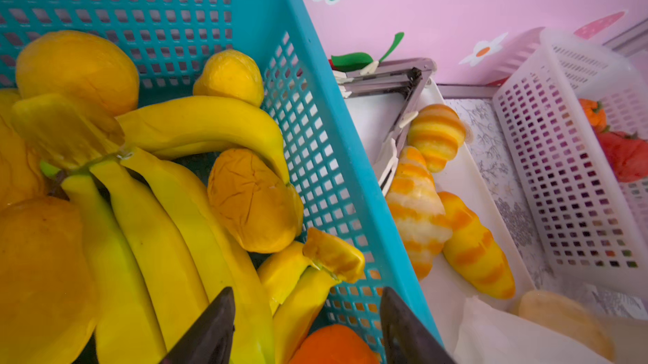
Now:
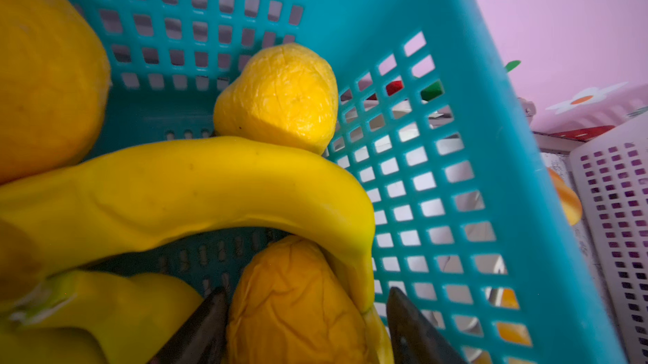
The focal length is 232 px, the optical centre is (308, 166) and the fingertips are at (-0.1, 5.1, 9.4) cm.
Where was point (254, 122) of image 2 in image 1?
[211, 91]
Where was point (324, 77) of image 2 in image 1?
[246, 65]
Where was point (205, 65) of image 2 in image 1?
[185, 68]
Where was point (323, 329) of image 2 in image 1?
[251, 172]
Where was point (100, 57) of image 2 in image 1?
[135, 70]
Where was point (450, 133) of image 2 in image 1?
[308, 92]
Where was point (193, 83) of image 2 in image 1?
[181, 80]
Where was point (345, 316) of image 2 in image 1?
[265, 171]
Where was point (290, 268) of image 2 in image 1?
[234, 153]
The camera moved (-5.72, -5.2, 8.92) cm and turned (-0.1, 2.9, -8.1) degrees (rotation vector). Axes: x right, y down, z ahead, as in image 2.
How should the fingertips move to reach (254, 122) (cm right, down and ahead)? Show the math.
Match in image 1: (211, 91)
Lens distortion: small, but non-square pixels can throw off triangulation
Depth by eye: about 8.9 cm
Right of the camera = (x - centre x) * depth / focal length = (254 - 308) * 8.9 / 232 = -2.1 cm
Down from the camera = (y - centre y) * depth / focal length = (122 - 166) * 8.9 / 232 = -1.7 cm
Offset = (right, down, depth) - fingertips = (-2.1, -1.7, 8.9) - (-0.1, 5.1, 9.4) = (-2.0, -6.8, -0.5) cm
Is that point where the fingertips would close? no
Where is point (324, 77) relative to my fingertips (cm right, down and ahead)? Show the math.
Match in image 1: (246, 65)
Lens distortion: small
With the camera's turn undone = (246, 65) rotated by (0.1, -2.9, 8.1) degrees = (248, 54)
Parallax in x = 248 - 324 = -76 px
Pixels from centre = 248 - 308 = -60 px
Depth = (focal length * move right - pixels from centre * move ahead) / parallax = (232 * (-5.72) - (-60) * 8.92) / (-76) = (-1327.04 - (-535.2)) / (-76) = -791.84 / (-76) = 10.4 cm
Right of the camera: about 0.7 cm
Down from the camera: about -3.8 cm
Offset = (right, down, depth) - fingertips = (0.7, -3.8, 10.4) - (-0.1, 5.1, 9.4) = (0.8, -8.9, 1.0) cm
Is that point where the fingertips would close? no
